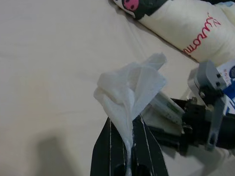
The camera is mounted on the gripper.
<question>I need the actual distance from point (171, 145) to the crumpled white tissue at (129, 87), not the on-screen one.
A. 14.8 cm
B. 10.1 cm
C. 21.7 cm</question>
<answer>C</answer>
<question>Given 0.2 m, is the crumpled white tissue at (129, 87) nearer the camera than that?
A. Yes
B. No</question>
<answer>A</answer>
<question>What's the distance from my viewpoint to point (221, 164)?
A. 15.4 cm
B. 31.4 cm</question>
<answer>B</answer>
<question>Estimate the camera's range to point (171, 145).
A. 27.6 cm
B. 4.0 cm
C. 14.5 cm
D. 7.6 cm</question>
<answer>A</answer>
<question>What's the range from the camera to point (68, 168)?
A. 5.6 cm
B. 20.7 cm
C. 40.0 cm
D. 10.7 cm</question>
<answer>B</answer>
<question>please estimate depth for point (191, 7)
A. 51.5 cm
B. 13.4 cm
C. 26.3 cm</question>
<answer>A</answer>
